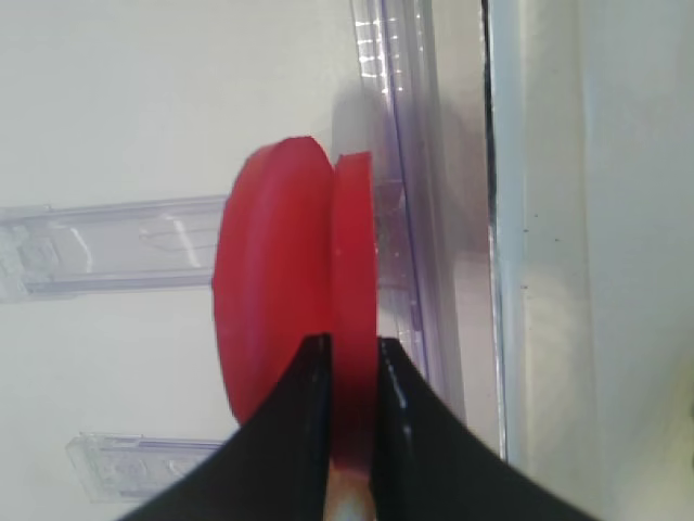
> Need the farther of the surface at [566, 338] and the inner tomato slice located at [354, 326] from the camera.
The surface at [566, 338].
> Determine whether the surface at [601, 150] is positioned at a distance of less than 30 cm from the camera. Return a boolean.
True
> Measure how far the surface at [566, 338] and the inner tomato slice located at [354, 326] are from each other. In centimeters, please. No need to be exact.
11 cm.
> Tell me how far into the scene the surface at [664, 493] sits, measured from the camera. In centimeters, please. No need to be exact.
20 cm.
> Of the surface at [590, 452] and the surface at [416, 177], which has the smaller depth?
The surface at [416, 177].
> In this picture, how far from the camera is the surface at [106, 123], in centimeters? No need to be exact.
18 cm.
